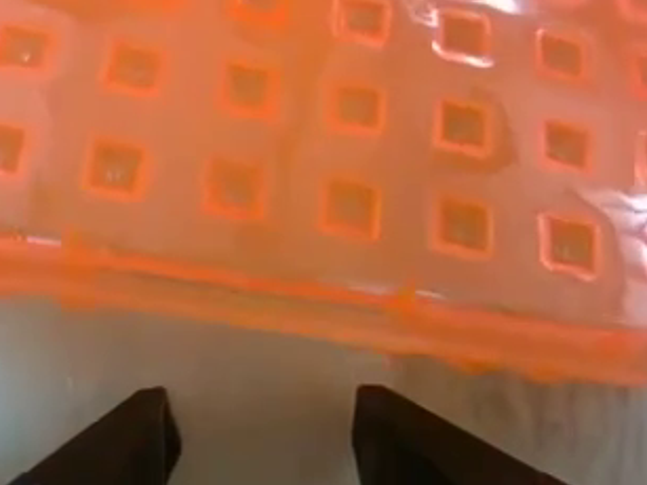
<question>From this vantage point, how far off is the spot at pixel [629, 95]?
[a] 14 cm [b] 6 cm</question>
<answer>a</answer>
<question>From this vantage point, how far off is the spot at pixel [11, 348]?
[a] 10 cm [b] 22 cm [c] 5 cm</question>
<answer>a</answer>
<question>From this vantage point, how far off is the spot at pixel [637, 207]?
[a] 13 cm [b] 20 cm</question>
<answer>a</answer>
<question>From this vantage point, how far off is the spot at pixel [260, 357]?
[a] 5 cm [b] 11 cm [c] 8 cm</question>
<answer>b</answer>
<question>From this vantage point, how far off is the spot at pixel [500, 70]?
[a] 13 cm [b] 23 cm [c] 41 cm</question>
<answer>a</answer>
<question>From this vantage point, how far off is the spot at pixel [302, 382]?
[a] 11 cm [b] 17 cm</question>
<answer>a</answer>
<question>What distance separates the spot at pixel [237, 129] from the camera?
[a] 12 cm [b] 4 cm [c] 7 cm</question>
<answer>a</answer>
